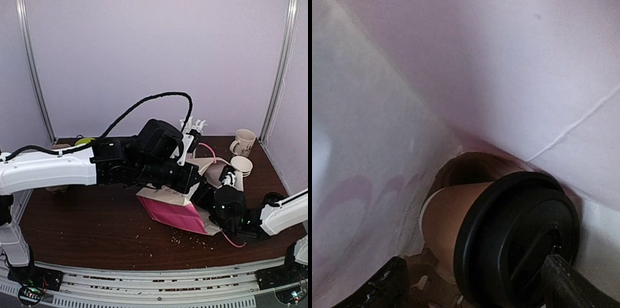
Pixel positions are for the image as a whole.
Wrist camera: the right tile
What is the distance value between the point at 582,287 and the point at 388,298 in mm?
71

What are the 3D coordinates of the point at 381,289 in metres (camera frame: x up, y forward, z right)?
(-0.049, 0.064, -0.031)

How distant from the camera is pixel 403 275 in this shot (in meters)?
0.084

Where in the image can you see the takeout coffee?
[446, 224]

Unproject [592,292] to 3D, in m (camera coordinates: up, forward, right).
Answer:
(-0.047, 0.054, 0.042)

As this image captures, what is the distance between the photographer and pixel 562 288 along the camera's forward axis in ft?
0.212

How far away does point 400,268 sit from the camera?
0.083m

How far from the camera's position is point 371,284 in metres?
0.065

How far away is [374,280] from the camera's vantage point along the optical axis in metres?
0.069

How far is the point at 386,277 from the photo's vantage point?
0.238 feet

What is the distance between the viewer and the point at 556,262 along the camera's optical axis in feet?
0.259

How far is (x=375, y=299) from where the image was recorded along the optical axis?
5.9cm
